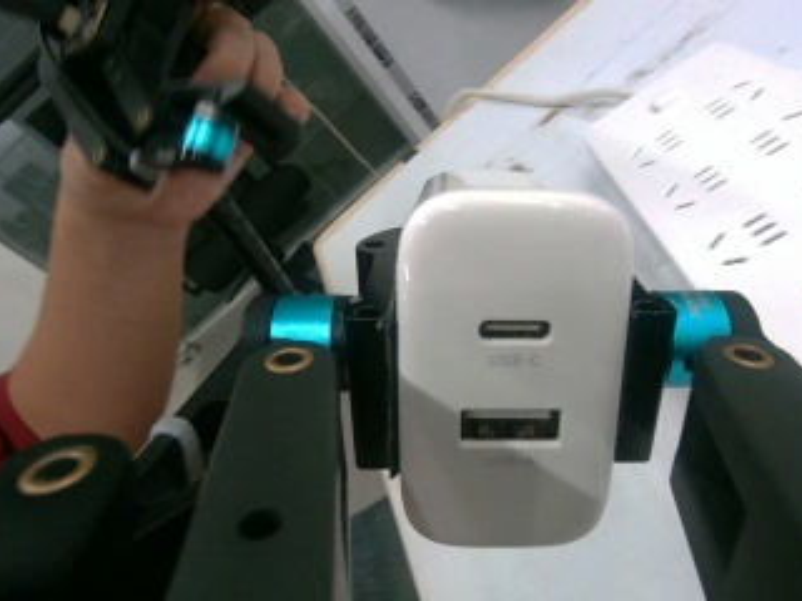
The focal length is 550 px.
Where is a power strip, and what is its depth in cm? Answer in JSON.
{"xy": [800, 196], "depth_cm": 19.0}
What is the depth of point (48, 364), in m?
0.314
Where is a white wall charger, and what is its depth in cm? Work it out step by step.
Pixel: (515, 249)
Endpoints: (399, 359), (622, 359)
Size in pixels = 622 - 399 = 223 px
Physical size ≈ 3.2 cm
Distance = focal length * physical size / size in pixels = 550 * 3.2 / 223 = 7.9 cm
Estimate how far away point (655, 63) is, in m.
0.373
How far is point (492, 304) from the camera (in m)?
0.076
